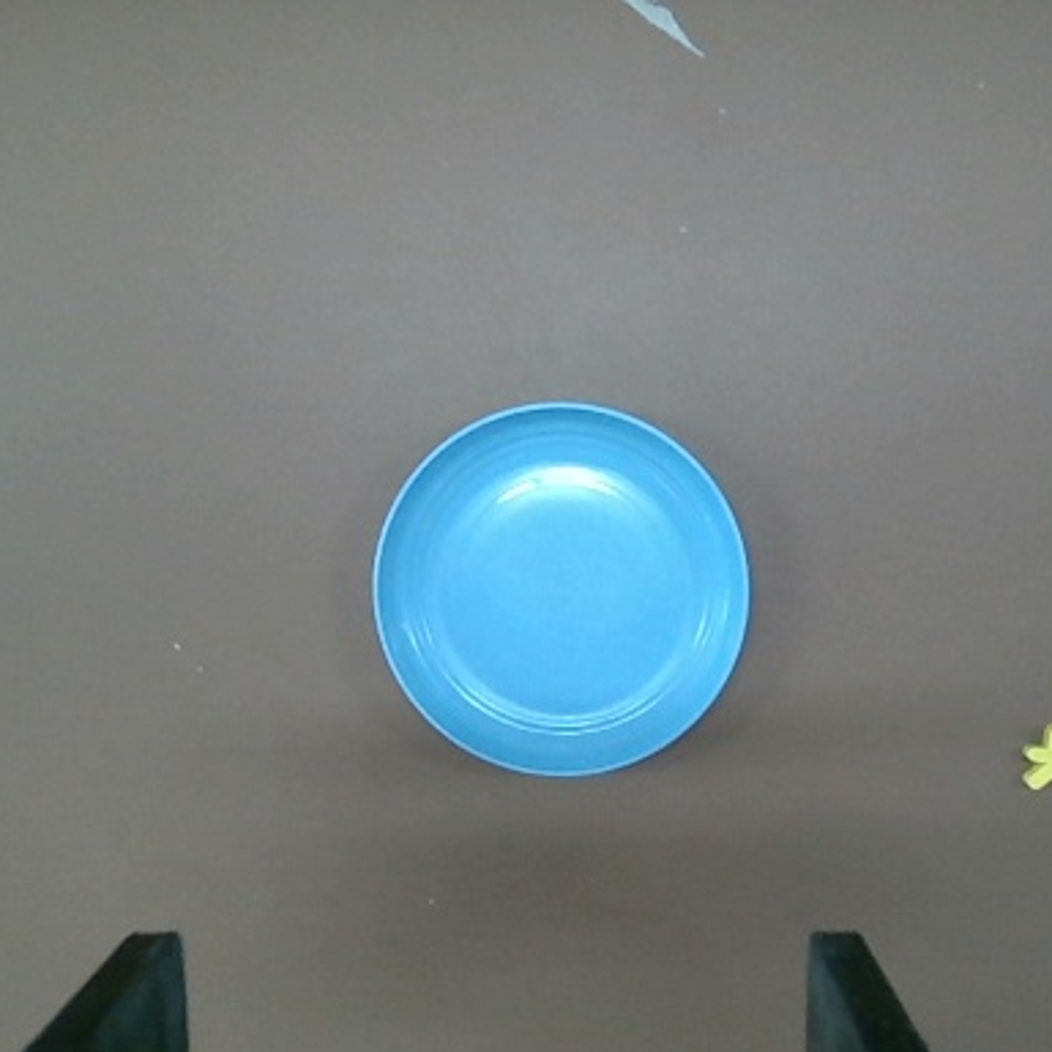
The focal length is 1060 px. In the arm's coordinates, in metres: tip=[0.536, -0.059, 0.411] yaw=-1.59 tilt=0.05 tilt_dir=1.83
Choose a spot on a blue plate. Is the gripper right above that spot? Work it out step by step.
Blue plate: pixel (561, 591)
Spot straight below the gripper: (587, 592)
Error right in the picture ≈ -0.014 m
Error up in the picture ≈ 0.001 m
Picture right, in the arm's axes = (cos(yaw), sin(yaw)) = (cos(-1.59), sin(-1.59)) = (-0.019, -1.000)
Picture up, in the arm's axes = (-sin(yaw), cos(yaw)) = (1.000, -0.019)
Move = error right · picture right + error up · picture up = -0.014 · (-0.019, -1.000) + 0.001 · (1.000, -0.019) = (0.001, 0.014) m
New position = tip + move = (0.536, -0.059) + (0.001, 0.014) = (0.537, -0.045) m
Length of the move = √(0.001² + 0.014²) = 0.014 m
Lined up (within 0.02 m)? 0.014 < 0.02, so yes
